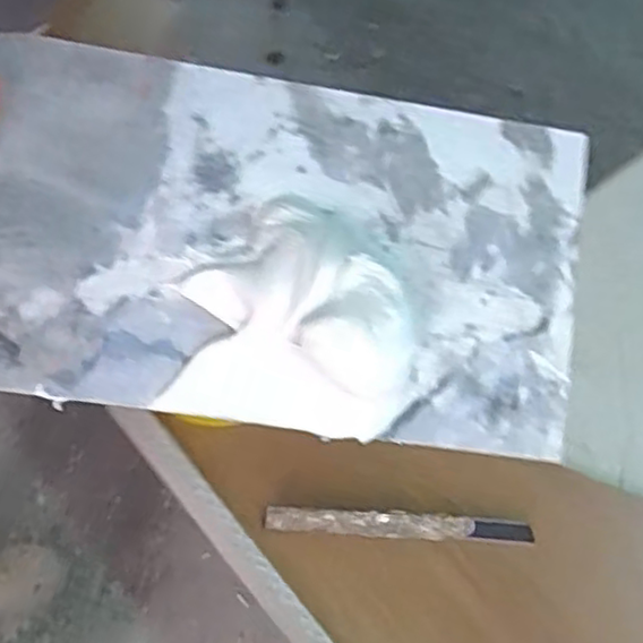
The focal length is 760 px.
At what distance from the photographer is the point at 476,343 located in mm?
347

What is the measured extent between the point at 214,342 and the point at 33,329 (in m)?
0.07

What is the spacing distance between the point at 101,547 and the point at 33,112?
1179 millimetres

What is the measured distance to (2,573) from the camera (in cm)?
123.3

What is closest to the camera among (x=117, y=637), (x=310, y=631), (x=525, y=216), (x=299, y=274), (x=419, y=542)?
(x=299, y=274)

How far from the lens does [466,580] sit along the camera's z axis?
20.59 inches

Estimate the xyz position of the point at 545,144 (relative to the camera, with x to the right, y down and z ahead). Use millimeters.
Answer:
(101, -80, 373)

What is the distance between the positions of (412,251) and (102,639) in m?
1.17

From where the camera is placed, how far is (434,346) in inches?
13.48

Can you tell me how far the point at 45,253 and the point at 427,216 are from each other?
0.17 metres

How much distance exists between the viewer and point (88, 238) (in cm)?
31.9

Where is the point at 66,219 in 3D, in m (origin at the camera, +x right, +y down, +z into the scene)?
(-0.108, -0.043, 0.317)

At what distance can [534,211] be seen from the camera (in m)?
0.36

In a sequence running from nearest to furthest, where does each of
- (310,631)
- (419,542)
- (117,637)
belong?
(310,631) < (419,542) < (117,637)

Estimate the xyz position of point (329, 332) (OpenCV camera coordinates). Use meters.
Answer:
(0.002, 0.005, 0.305)

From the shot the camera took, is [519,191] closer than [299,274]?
No

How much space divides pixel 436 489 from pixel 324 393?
0.870 feet

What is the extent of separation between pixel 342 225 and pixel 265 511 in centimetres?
24.9

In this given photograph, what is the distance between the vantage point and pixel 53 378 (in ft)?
0.99

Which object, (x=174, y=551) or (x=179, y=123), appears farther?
(x=174, y=551)

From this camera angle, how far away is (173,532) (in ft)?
4.43

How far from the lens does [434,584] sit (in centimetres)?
51.9
